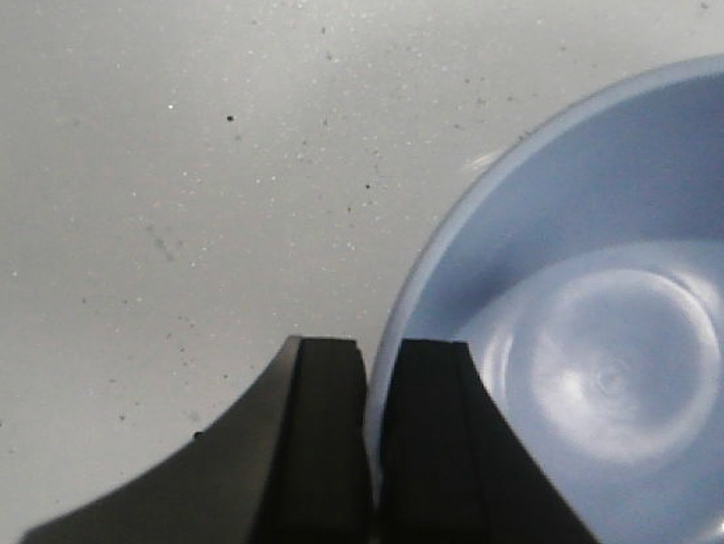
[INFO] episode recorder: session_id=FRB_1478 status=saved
> What depth would a depth sensor at the camera report for the point at (268, 456)?
Close to 7.9 centimeters.
> How far do you reckon the dusty blue matte bowl seen at (614, 337) is from the point at (669, 360)?
About 1.5 centimeters.
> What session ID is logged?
The logged session ID is FRB_1478.
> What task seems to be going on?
Gripping a bowl by its rim
> From this vantage point, how far off is the point at (669, 360)?
Its depth is about 16.5 centimeters.
> From this vantage point, how far off is the dusty blue matte bowl seen at (614, 337)?
Maybe 16.5 centimeters.
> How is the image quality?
Soft and slightly blurry
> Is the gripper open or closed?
The gripper is nearly closed, with its fingers on either side of a thin rim.
